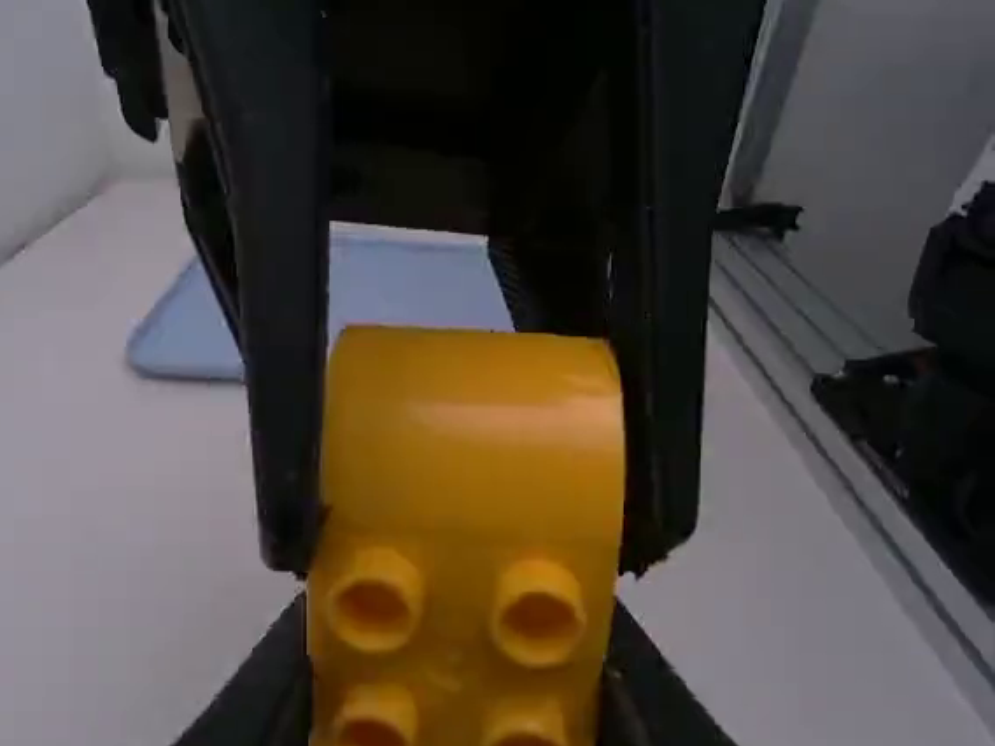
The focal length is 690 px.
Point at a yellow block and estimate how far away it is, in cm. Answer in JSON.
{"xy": [470, 428], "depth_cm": 6.9}
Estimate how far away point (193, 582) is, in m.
0.349
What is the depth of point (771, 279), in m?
0.689
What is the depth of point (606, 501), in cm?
6.8
